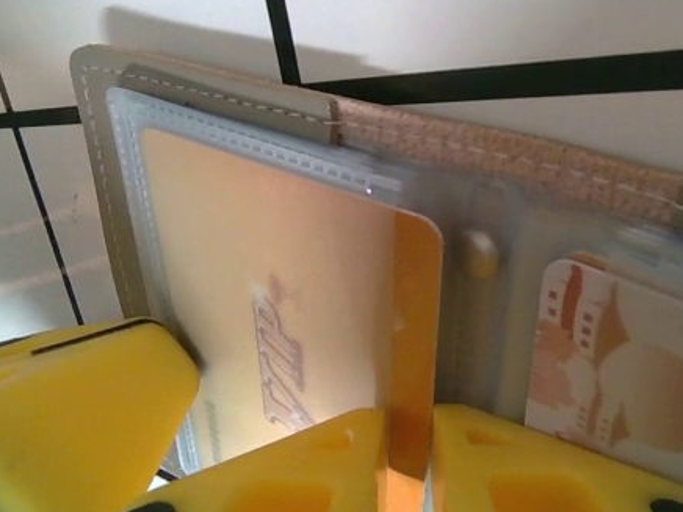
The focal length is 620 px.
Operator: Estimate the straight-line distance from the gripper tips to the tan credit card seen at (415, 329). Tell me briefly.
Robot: Around 0.9 inches to the tan credit card seen at (415, 329).
